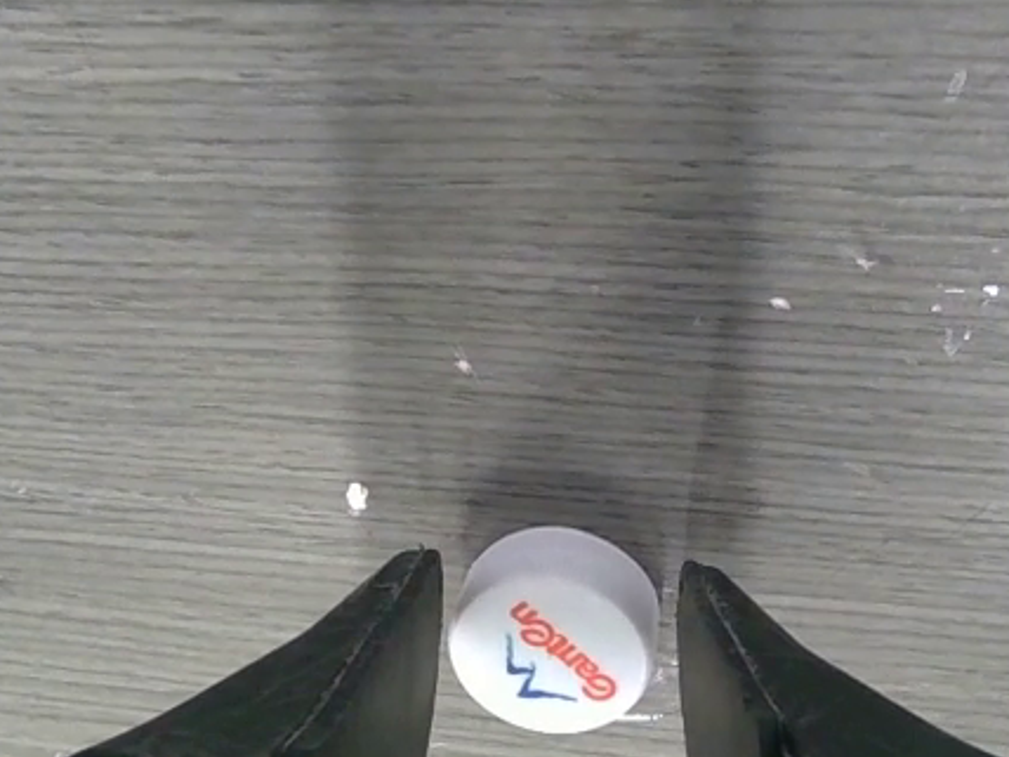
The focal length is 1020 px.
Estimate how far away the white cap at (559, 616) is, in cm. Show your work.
True size ≈ 3.2 cm
Edge pixels: (528, 729), (584, 532)
Size in pixels = √((584 - 528)² + (729 - 532)²) = 205 px
Distance from the camera = focal length × true size / size in pixels = 1020 × 3.2 / 205 = 15.9 cm
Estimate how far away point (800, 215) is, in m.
0.130
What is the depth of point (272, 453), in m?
0.157
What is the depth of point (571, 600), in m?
0.147
